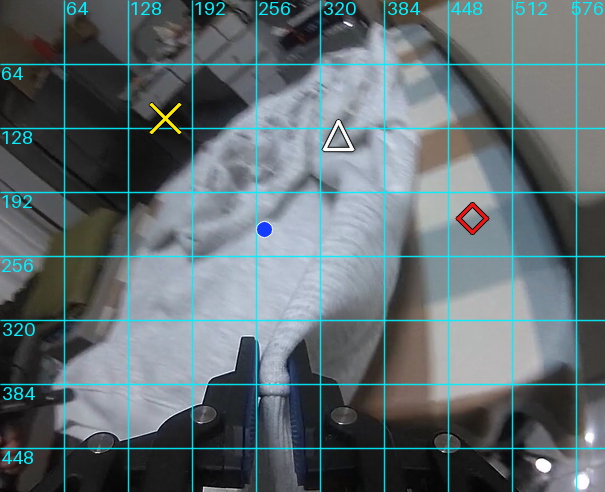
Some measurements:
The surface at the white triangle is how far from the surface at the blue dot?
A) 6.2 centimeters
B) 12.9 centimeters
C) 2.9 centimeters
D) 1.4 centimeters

B

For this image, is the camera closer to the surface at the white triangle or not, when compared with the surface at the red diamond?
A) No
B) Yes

A

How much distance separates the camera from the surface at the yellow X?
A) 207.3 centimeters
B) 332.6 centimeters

A

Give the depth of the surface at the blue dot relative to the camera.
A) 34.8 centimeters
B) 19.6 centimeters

A

